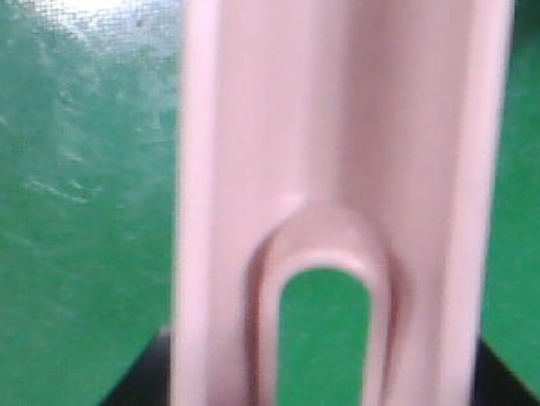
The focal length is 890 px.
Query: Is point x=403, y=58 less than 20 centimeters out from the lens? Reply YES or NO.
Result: YES
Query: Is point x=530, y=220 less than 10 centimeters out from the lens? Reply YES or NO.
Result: NO
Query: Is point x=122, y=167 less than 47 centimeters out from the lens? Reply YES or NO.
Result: YES
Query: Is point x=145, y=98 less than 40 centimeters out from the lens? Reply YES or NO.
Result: YES
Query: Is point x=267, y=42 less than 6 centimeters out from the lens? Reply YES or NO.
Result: NO
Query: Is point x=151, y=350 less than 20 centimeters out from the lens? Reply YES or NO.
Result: YES
